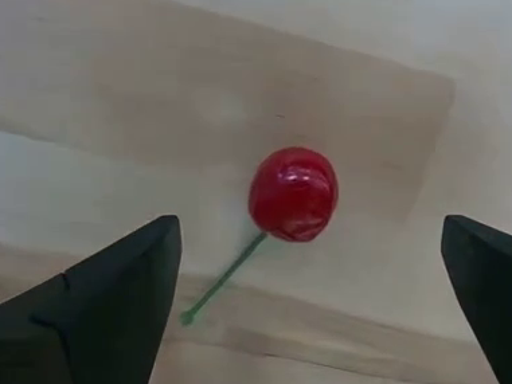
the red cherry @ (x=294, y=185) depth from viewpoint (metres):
0.105
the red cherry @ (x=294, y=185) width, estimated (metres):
0.021
